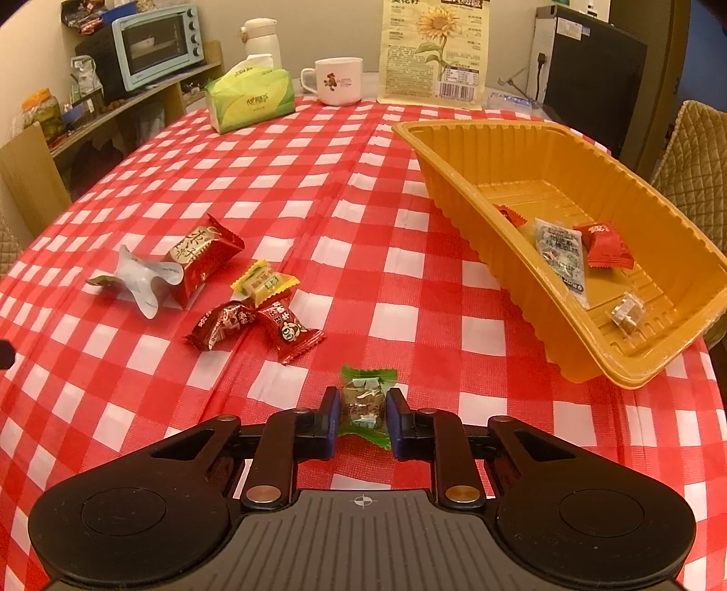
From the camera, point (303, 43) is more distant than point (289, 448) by 91 cm.
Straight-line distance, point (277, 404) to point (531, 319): 16 cm.
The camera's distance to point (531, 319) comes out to 19 cm.
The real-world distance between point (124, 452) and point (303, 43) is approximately 139 cm.
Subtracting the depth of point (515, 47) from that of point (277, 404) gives -65 cm.
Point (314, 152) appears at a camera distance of 38 cm.
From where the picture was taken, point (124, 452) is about 15 cm away.
